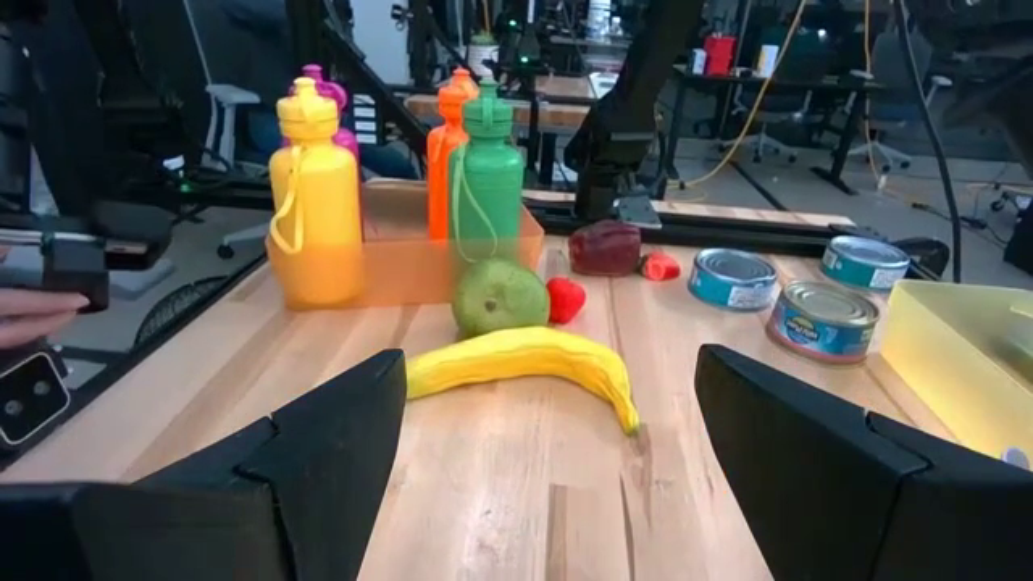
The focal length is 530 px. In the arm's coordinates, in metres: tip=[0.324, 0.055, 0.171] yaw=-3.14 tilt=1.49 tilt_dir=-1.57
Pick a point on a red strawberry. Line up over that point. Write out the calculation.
Red strawberry: pixel (565, 289)
Where the gripper would land: below the picture
Offset right in the picture ≈ 0.038 m
Offset up in the picture ≈ 0.346 m
Picture right, in the arm's axes = (cos(yaw), sin(yaw)) = (cos(-3.14), sin(-3.14)) = (-1.000, -0.002)
Picture up, in the arm's axes = (-sin(yaw), cos(yaw)) = (0.002, -1.000)
Move = offset right * picture right + offset up * picture up = 0.038 * (-1.000, -0.002) + 0.346 * (0.002, -1.000) = (-0.037, -0.346) m
Goal = tip + move = (0.324, 0.055) + (-0.037, -0.346) = (0.287, -0.291) m
Length of the move = sqrt((-0.037)^2 + (-0.346)^2) = 0.348 m
Lined up before the move (within 0.02 m)? 0.348 >= 0.02, so no
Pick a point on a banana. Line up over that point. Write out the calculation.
Banana: pixel (507, 354)
Where the gripper would land: below the picture
Offset right in the picture ≈ -0.014 m
Offset up in the picture ≈ 0.242 m
Picture right, in the arm's axes = (cos(yaw), sin(yaw)) = (cos(-3.14), sin(-3.14)) = (-1.000, -0.002)
Picture up, in the arm's axes = (-sin(yaw), cos(yaw)) = (0.002, -1.000)
Move = offset right * picture right + offset up * picture up = -0.014 * (-1.000, -0.002) + 0.242 * (0.002, -1.000) = (0.014, -0.242) m
Goal = tip + move = (0.324, 0.055) + (0.014, -0.242) = (0.338, -0.187) m
Length of the move = sqrt(0.014^2 + (-0.242)^2) = 0.242 m
Lined up before the move (within 0.02 m)? 0.242 >= 0.02, so no
